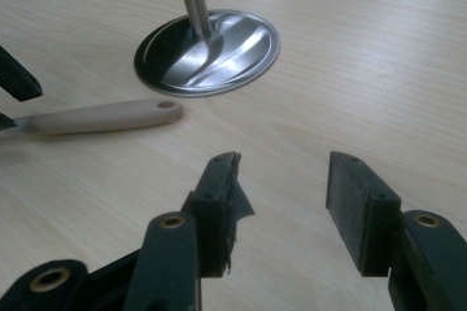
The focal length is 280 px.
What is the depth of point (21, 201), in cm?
20.1
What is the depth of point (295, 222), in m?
0.18
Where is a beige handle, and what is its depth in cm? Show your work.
Position in the image: (138, 113)
Opposite edges: (21, 126), (182, 109)
Apparent size = √((182 - 21)² + (126 - 109)²) = 162 px
Actual size ≈ 13.1 cm
Depth = focal length × actual size / apparent size = 280 × 13.1 / 162 = 22.6 cm
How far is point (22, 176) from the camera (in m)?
0.21
